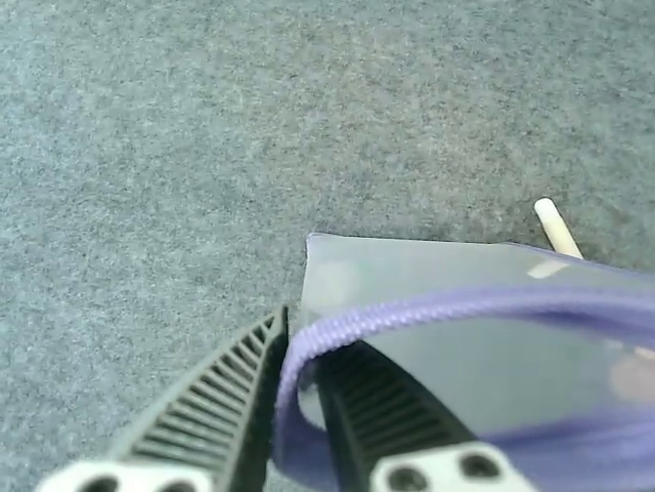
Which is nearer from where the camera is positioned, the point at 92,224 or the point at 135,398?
the point at 135,398

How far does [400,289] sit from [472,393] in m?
0.067

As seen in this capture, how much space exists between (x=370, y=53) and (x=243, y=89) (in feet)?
0.324

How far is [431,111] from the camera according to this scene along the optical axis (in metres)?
0.329

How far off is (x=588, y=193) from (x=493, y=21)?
0.149 m

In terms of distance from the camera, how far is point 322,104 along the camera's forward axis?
0.334 metres

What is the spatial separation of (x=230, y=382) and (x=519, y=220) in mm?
257

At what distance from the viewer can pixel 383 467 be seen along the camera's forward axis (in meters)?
0.072

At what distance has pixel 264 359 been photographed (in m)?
0.106

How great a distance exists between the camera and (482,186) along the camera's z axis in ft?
1.020

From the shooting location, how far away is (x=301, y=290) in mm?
294

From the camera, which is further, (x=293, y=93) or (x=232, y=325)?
(x=293, y=93)

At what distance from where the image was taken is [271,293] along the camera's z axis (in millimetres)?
295

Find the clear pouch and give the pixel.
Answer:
[461,349]

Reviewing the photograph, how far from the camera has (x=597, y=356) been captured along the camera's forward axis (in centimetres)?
25.2

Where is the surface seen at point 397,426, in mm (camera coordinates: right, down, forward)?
(13, 33, 85)

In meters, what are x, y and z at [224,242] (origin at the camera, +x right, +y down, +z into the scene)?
(-0.067, -0.003, 0.306)
